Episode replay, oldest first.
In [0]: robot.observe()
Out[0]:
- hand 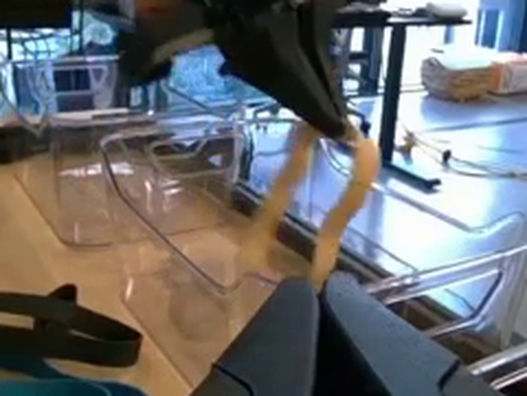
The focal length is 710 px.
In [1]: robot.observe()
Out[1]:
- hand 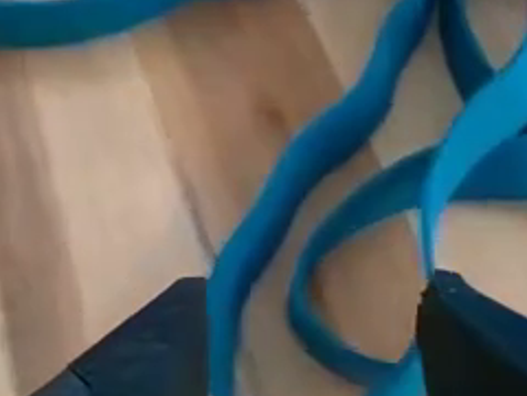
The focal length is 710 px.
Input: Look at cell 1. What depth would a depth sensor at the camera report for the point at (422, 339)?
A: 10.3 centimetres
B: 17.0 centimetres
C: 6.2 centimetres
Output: A
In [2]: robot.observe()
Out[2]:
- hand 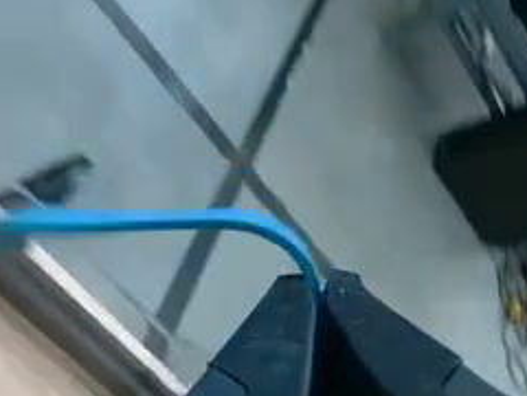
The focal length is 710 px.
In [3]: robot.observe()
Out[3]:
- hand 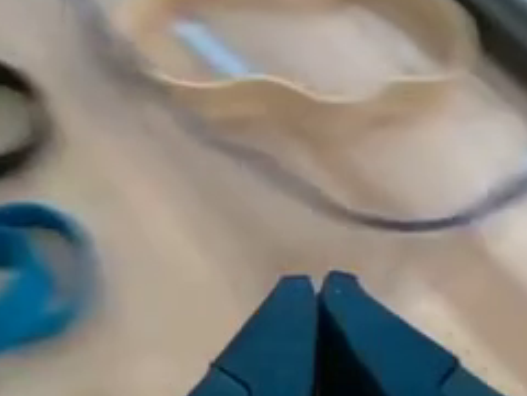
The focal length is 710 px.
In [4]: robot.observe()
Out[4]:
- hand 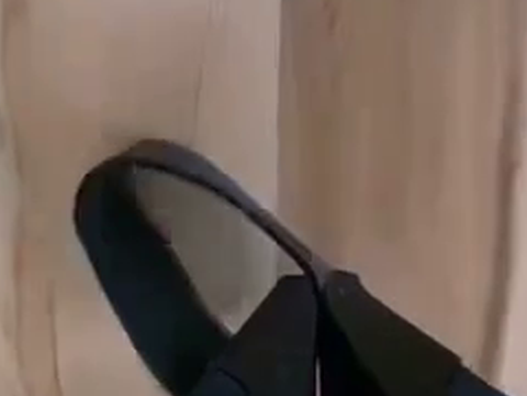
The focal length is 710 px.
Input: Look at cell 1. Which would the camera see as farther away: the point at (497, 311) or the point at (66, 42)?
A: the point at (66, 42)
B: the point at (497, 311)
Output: A
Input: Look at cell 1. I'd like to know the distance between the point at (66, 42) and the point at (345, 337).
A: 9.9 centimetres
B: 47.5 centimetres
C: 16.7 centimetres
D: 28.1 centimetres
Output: A
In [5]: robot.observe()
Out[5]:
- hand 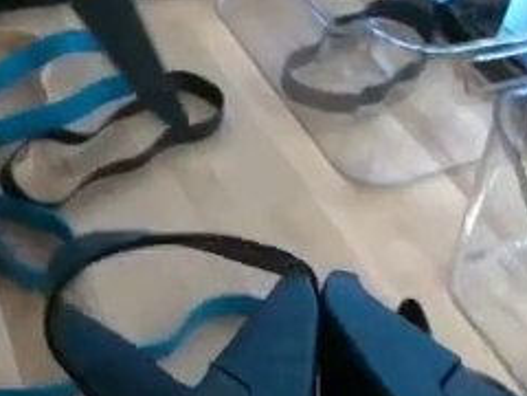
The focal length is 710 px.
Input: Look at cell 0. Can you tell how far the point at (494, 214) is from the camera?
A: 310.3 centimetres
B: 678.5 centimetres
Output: A
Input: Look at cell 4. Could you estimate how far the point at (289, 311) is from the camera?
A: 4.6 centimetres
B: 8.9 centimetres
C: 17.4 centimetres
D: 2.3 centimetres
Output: B
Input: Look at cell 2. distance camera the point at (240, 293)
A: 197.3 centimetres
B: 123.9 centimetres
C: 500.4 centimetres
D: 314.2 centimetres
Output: A
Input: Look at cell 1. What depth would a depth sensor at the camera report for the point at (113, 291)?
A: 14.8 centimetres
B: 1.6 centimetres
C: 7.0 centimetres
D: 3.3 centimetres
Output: A
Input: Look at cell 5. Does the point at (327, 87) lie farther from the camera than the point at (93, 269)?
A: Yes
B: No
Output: A
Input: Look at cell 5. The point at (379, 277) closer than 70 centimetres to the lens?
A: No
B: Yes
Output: B
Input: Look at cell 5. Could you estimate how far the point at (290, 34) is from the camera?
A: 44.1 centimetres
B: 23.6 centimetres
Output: A
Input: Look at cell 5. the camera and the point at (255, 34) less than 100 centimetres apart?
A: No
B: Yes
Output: B
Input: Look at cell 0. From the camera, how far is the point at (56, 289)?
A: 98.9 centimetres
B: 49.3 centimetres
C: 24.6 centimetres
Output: B
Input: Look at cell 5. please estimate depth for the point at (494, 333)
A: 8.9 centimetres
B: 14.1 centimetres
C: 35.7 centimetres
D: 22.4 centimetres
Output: C
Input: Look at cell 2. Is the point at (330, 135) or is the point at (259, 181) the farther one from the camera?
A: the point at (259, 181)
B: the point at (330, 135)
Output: B
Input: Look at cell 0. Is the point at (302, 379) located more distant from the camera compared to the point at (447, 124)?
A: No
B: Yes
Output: A
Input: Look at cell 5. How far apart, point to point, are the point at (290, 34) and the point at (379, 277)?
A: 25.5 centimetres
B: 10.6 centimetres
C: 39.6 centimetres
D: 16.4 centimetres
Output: D
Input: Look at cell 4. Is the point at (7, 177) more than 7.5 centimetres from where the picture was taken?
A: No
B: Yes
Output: B
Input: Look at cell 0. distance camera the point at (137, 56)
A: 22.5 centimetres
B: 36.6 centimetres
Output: B
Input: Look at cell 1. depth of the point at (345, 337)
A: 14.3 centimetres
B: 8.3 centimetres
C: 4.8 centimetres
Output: A
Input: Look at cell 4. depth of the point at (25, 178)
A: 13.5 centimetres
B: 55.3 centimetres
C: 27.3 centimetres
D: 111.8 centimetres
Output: A
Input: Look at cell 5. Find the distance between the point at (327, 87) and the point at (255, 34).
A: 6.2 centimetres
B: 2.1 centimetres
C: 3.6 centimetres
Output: A
